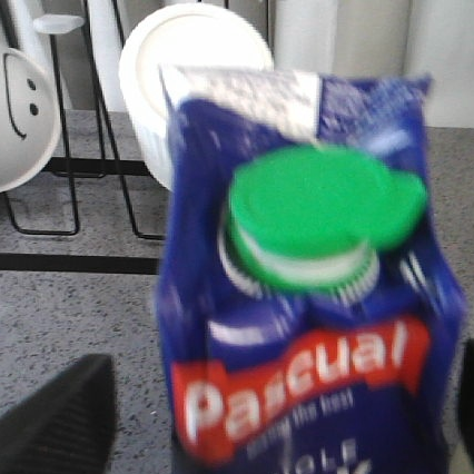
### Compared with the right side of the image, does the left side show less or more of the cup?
more

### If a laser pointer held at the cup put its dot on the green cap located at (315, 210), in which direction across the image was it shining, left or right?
right

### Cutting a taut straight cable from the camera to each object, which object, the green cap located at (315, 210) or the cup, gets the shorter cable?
the green cap

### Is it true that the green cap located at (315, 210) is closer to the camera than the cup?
yes

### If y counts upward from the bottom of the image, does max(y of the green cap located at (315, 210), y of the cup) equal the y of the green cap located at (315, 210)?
no

